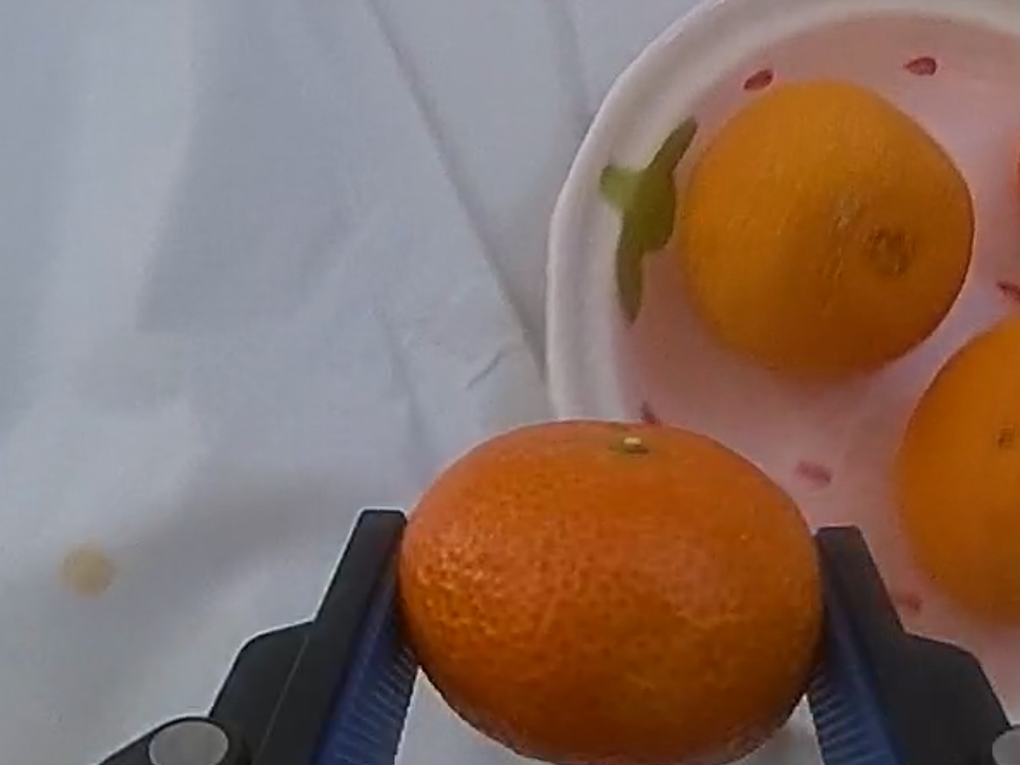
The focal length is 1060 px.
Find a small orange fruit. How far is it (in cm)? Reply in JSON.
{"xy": [603, 588], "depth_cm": 9.3}
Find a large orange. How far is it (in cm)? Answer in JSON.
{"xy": [824, 223], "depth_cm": 20.2}
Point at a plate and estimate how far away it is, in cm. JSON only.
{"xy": [967, 50], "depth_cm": 26.9}
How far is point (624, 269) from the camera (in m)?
0.231
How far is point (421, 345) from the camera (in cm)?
22.6
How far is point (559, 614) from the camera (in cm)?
9.2
